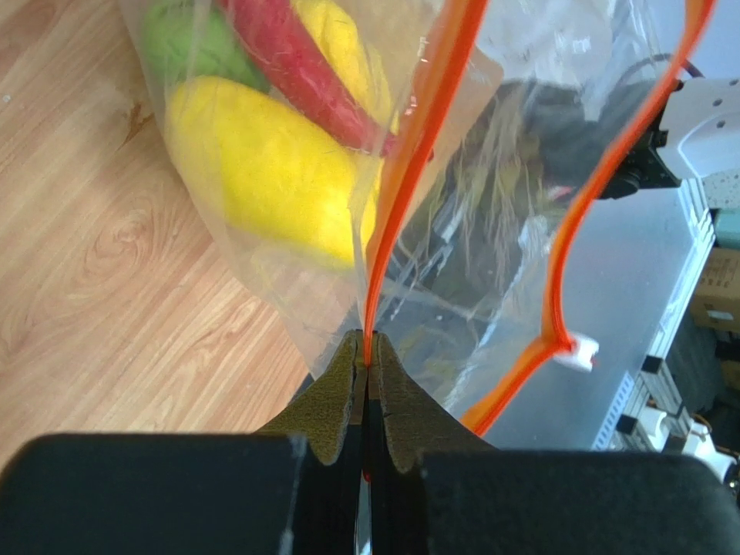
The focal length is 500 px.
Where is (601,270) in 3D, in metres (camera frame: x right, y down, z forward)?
(0.308, -0.010, 0.662)

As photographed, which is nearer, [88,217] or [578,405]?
[88,217]

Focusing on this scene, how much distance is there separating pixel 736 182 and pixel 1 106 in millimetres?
2819

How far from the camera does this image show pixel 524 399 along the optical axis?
0.584 metres

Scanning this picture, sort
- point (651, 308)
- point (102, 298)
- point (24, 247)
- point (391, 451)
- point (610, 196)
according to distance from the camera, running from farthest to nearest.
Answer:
point (651, 308) > point (610, 196) > point (102, 298) > point (24, 247) > point (391, 451)

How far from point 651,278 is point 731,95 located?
0.483 metres

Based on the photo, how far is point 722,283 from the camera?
2928mm

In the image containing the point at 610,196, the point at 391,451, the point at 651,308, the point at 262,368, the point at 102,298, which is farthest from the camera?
the point at 651,308

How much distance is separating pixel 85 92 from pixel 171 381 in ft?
0.575

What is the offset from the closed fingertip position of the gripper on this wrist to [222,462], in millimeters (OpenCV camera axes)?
(-9, -8, -117)

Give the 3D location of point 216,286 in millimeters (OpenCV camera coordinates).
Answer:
(-101, 6, 328)

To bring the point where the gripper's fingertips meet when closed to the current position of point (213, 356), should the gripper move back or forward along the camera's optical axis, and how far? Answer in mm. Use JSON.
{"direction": "forward", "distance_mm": 184}

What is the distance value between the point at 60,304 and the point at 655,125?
0.425 metres

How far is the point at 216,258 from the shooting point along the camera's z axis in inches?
12.79

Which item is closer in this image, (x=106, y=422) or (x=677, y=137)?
(x=106, y=422)

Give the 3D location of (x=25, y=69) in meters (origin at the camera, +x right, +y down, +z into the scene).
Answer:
(-0.172, -0.104, 0.248)

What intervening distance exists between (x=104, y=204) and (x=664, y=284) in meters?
0.828

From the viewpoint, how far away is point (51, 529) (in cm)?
2.9

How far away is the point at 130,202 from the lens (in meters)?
0.287

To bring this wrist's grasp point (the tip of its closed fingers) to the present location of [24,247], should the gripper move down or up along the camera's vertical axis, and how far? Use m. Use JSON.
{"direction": "up", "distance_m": 0.036}

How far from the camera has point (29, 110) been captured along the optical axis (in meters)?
0.251

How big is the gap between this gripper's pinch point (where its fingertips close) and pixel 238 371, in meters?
0.221

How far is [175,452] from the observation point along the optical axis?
0.106 ft

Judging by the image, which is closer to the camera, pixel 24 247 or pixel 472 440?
pixel 472 440

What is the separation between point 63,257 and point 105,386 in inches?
3.11

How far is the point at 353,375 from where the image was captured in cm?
10.6

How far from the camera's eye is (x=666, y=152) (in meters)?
0.376
